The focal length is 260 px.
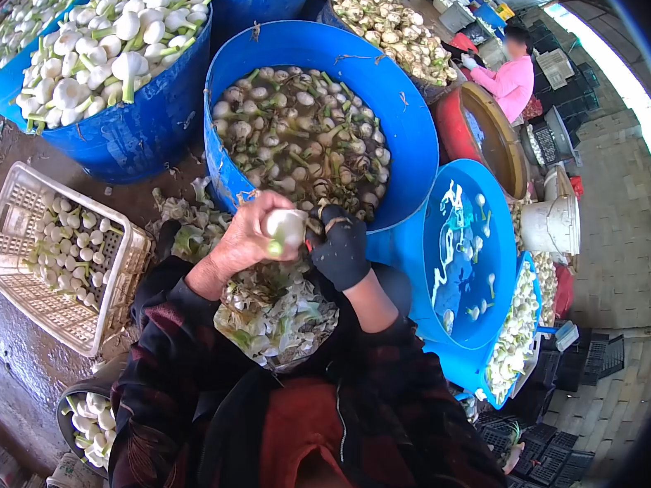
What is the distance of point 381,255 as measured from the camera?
685 millimetres

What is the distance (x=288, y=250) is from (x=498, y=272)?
935 mm

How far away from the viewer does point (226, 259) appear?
0.954 ft

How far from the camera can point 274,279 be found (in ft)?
1.992

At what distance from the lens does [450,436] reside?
0.198 metres

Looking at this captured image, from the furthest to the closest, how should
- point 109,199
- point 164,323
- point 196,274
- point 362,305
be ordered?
point 109,199 > point 362,305 > point 196,274 > point 164,323

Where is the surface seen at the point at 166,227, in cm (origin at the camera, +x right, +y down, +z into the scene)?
(-49.2, -5.2, 67.9)

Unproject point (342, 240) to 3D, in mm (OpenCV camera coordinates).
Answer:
(20, -4, 298)

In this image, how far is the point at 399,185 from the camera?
0.741 m

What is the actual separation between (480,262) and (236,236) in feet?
2.714

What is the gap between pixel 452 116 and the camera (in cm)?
80.0

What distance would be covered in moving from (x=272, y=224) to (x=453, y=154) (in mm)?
833

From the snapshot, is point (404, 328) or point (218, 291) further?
point (404, 328)

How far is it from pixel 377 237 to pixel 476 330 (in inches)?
20.10

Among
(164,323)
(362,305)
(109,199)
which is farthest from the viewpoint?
(109,199)

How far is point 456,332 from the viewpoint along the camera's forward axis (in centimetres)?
70.0

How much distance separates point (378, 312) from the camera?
0.332 m

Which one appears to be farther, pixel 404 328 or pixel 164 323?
pixel 404 328

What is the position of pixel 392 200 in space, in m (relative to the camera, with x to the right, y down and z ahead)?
(0.198, -0.126, 0.727)

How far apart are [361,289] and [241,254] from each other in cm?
15.8

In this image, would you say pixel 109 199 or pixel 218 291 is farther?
pixel 109 199

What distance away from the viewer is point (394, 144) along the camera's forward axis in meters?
0.776

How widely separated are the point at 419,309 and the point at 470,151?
60.9 centimetres
